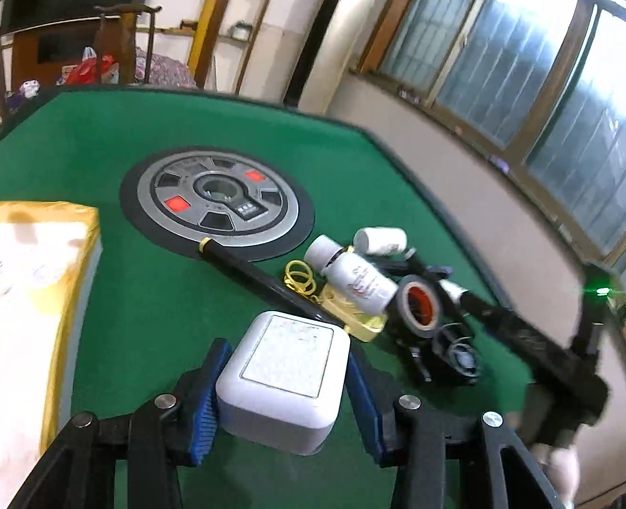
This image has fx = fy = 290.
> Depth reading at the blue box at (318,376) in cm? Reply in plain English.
I don't see the blue box anywhere in the frame.
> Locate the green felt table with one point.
(138,284)
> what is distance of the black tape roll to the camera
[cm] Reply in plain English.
26.9 centimeters.
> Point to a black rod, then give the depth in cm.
(252,277), 24.2 centimeters
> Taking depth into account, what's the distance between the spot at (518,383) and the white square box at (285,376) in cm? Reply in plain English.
Just about 38.2 centimeters.
